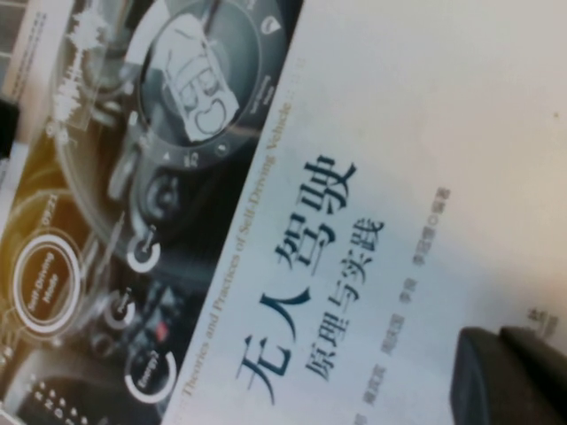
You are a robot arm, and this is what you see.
Query: Estimate depth: the spot at (519, 394). Report lengths in m. Use a full sentence.
Result: The spot at (519, 394) has a depth from the camera of 0.088 m.
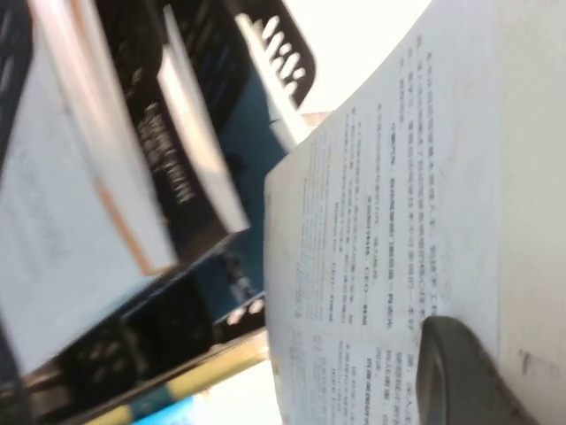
Query: Estimate depth: the spot at (218, 293). Report lengths in m. Use a full sentence.
Result: The spot at (218, 293) has a depth from the camera of 0.467 m.
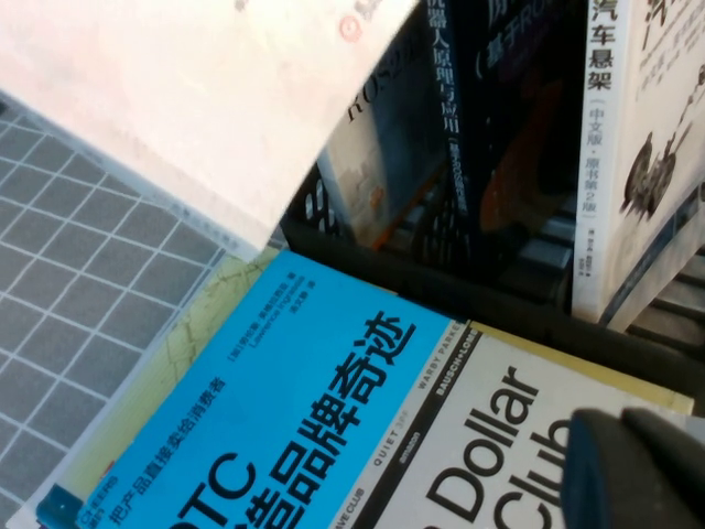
Query: Estimate depth: the spot at (299, 424). Report lengths in m. Use a full sentence.
Result: The spot at (299, 424) has a depth from the camera of 0.322 m.
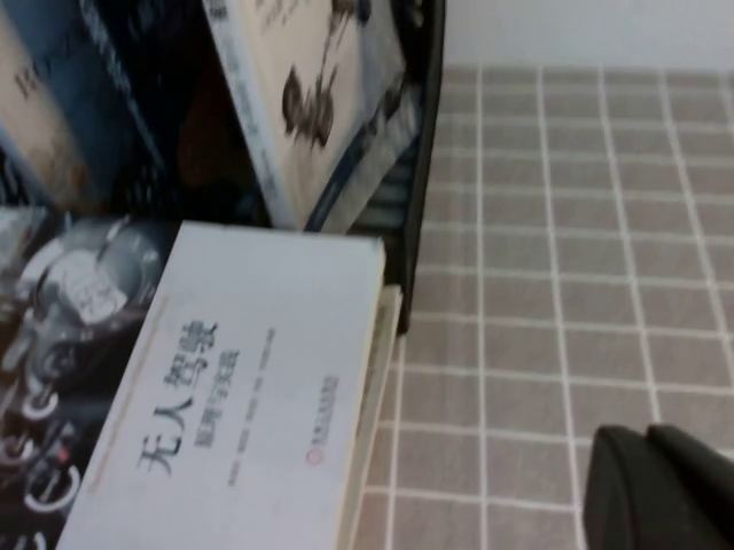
Query: Estimate depth: the spot at (561, 406). Report lengths in m. Use a full sentence.
Result: The spot at (561, 406) has a depth from the camera of 0.413 m.
